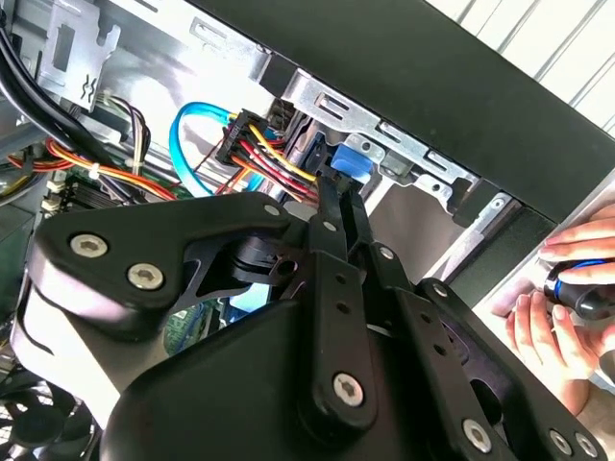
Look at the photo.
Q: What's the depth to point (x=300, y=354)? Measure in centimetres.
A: about 7.4 centimetres
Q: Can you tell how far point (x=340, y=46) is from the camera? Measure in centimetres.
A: about 12.0 centimetres
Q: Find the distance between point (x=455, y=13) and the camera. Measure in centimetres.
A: about 26.9 centimetres
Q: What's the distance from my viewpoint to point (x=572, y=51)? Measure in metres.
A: about 0.283 metres
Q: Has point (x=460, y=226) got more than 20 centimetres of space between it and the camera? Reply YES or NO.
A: NO
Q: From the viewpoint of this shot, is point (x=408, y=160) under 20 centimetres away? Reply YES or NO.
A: YES
